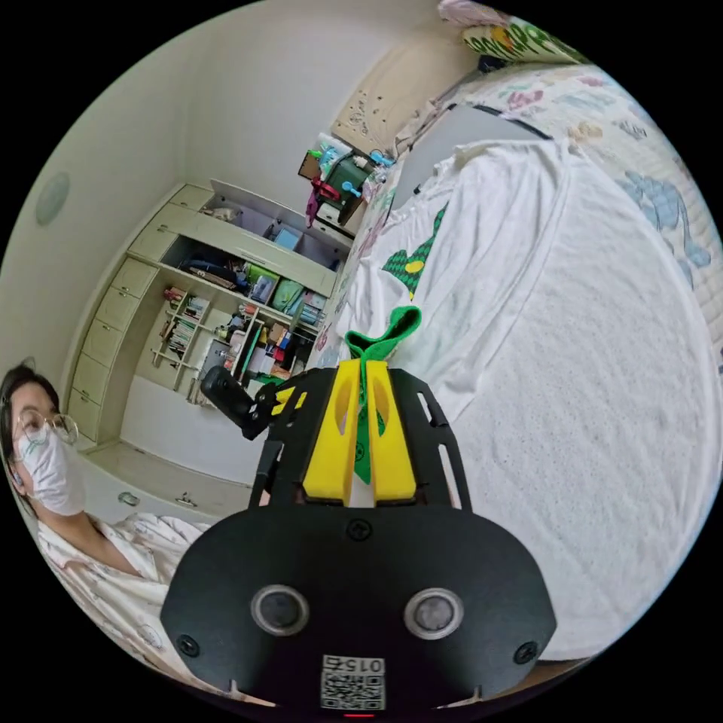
The distance from the camera to the point at [191, 355] minus the distance to the point at [392, 209] comes out to 185 cm.
Looking at the point at [510, 218] and the point at [355, 201], the one further back is the point at [355, 201].
Comparing the point at [510, 207] and the point at [239, 309], the smaller distance from the camera belongs to the point at [510, 207].
The camera is separated from the point at [494, 428] by 15 cm.
